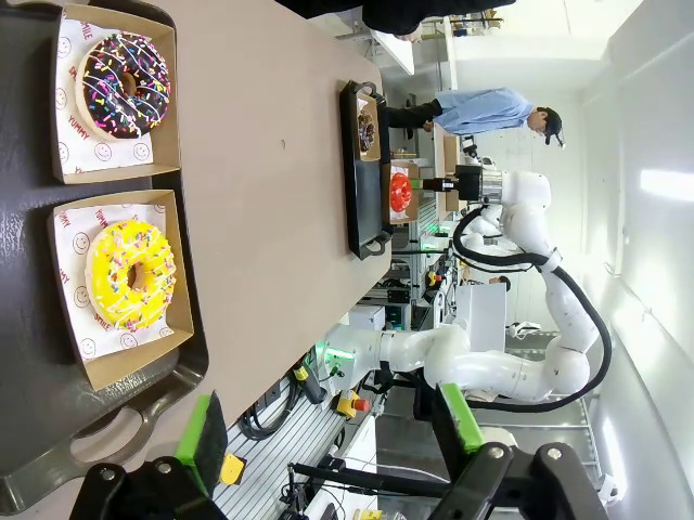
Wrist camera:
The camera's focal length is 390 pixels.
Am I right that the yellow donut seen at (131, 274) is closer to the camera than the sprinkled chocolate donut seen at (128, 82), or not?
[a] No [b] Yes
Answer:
a
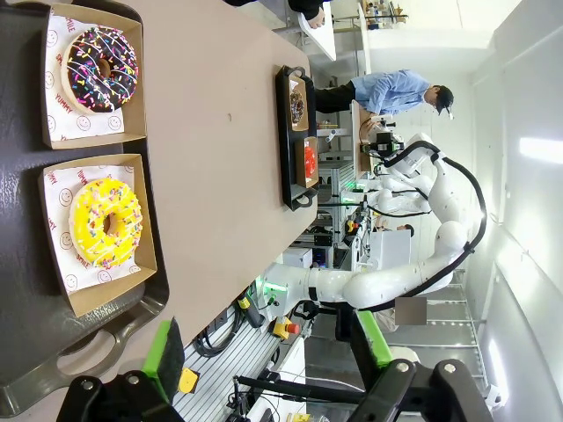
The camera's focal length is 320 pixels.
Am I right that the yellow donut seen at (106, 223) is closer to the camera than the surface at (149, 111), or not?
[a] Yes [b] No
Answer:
a
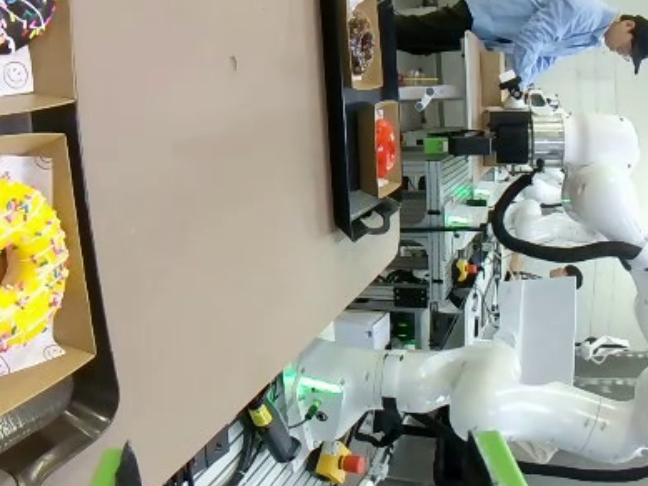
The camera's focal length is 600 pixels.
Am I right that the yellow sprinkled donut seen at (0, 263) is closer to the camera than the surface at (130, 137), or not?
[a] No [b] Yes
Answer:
b
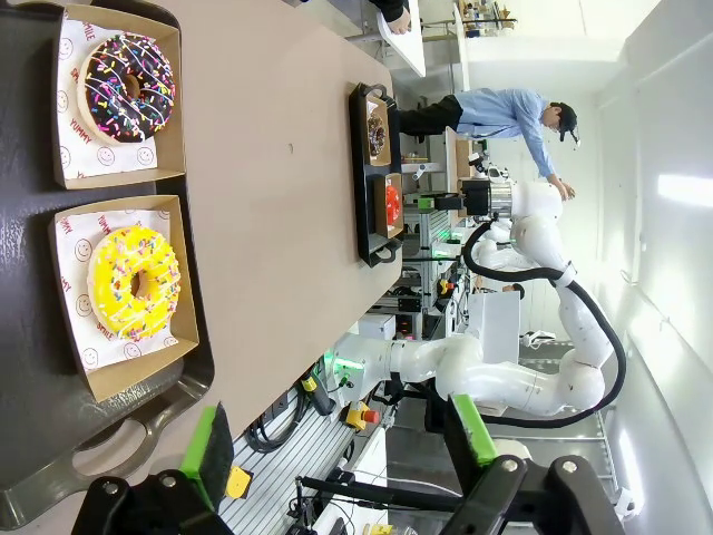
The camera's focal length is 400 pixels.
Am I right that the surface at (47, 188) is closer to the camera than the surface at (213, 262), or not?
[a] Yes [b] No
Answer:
a
